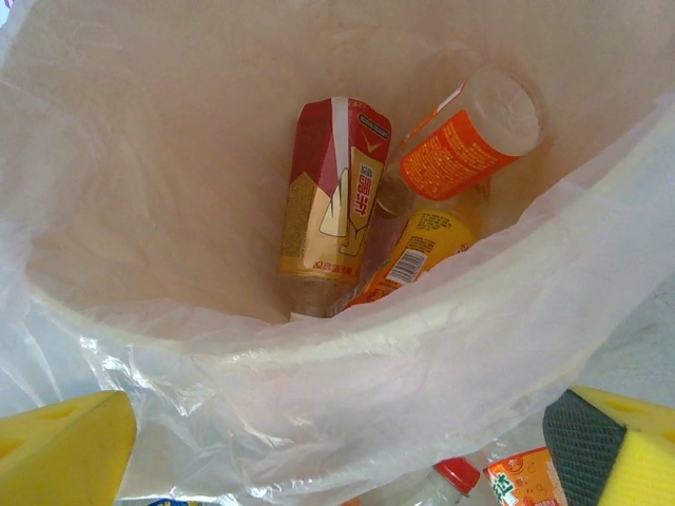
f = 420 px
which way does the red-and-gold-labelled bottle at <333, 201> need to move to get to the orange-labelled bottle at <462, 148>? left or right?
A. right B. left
A. right

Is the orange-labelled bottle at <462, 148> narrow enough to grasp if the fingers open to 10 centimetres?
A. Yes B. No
A. Yes

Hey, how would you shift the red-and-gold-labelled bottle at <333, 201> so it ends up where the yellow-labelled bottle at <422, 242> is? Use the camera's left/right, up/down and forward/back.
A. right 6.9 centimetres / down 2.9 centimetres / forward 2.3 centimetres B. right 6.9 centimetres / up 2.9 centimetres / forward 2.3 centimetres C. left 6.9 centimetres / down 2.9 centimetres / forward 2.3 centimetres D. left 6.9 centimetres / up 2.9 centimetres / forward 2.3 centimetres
A. right 6.9 centimetres / down 2.9 centimetres / forward 2.3 centimetres

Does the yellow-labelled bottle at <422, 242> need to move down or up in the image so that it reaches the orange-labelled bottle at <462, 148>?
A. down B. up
B. up

